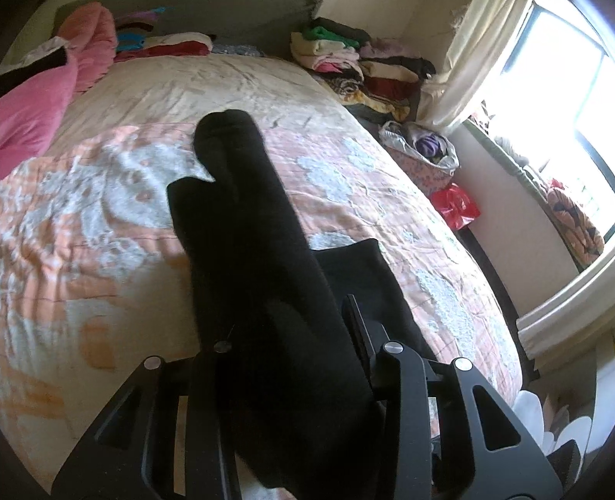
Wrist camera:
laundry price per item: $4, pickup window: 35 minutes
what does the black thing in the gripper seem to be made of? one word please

fabric

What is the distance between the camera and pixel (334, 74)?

In this image, the depth of pixel (334, 74) is roughly 46.2 in.

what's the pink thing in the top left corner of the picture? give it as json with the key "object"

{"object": "pillow"}

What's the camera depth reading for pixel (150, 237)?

The camera is separated from pixel (150, 237) by 9.5 in.

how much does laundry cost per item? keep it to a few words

$4 per item

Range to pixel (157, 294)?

The distance from the camera to pixel (157, 294) comes out to 8.2 in.

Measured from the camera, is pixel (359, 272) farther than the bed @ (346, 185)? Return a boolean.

False

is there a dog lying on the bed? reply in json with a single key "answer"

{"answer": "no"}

